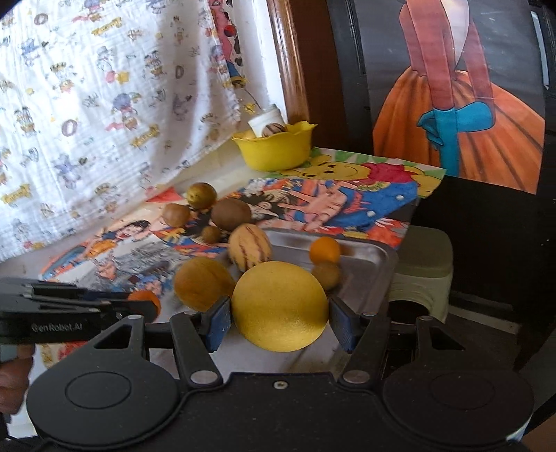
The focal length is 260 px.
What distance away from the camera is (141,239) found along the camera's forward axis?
1.362 feet

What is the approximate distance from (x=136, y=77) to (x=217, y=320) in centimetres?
54.1

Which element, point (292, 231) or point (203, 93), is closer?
point (292, 231)

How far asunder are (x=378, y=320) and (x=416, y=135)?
80.4 cm

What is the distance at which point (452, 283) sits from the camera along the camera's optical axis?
842 mm

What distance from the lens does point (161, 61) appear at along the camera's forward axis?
416mm

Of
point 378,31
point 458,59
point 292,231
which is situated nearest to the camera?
point 292,231

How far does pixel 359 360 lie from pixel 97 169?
535mm

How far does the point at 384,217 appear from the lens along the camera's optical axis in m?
0.329

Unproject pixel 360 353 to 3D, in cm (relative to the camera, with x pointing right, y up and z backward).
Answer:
(2.2, -3.1, -6.5)

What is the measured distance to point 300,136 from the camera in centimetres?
55.2

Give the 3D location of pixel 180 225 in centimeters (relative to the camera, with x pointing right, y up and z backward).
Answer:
(-17.6, 2.5, -43.1)

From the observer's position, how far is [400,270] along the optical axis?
25.74 inches

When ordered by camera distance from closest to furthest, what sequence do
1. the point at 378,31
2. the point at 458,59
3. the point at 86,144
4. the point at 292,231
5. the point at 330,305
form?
the point at 330,305 < the point at 292,231 < the point at 86,144 < the point at 458,59 < the point at 378,31

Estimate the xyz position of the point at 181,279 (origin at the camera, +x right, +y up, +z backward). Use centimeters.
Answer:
(-9.3, -3.6, -22.9)

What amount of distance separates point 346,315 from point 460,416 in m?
0.068

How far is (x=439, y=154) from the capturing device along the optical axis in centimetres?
67.1

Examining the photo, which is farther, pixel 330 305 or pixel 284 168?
pixel 284 168

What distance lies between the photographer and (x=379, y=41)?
587 mm

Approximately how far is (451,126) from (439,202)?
0.261m

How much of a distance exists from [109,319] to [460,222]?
0.932 meters

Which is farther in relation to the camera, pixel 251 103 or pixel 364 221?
pixel 251 103

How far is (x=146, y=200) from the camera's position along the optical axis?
21.35 inches
